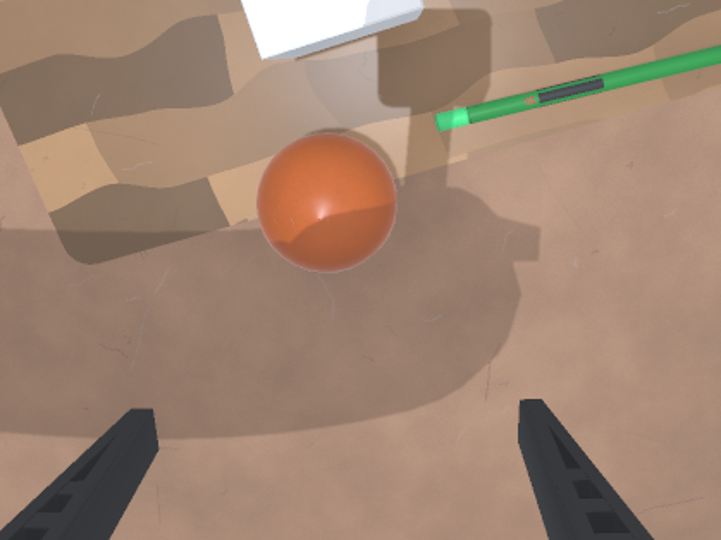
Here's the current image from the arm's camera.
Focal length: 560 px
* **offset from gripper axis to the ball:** 0.014 m to the left and 0.006 m up
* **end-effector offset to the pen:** 0.096 m to the right, 0.043 m up and 0.160 m forward
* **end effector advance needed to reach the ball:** 0.112 m
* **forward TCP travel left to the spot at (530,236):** 0.166 m
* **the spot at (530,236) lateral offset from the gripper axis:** 0.075 m to the right
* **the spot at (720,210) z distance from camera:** 0.263 m
